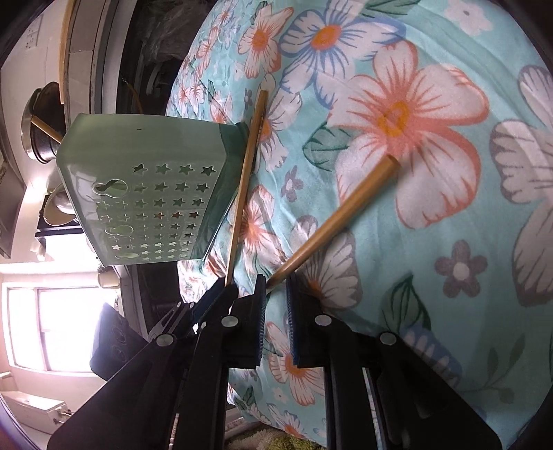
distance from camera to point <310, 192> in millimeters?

102 millimetres.

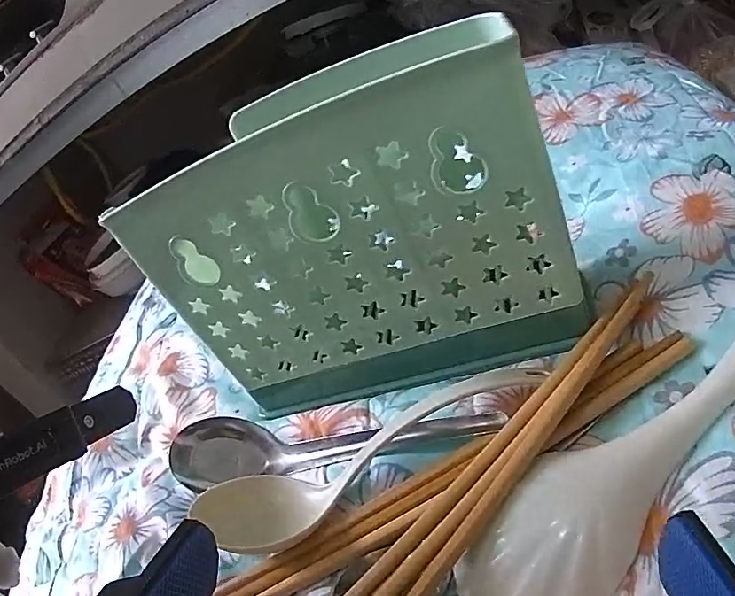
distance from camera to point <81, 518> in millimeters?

302 millimetres.

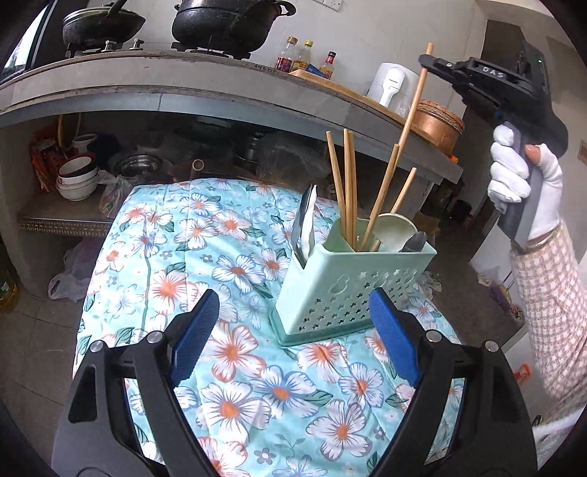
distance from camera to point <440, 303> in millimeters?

1285 millimetres.

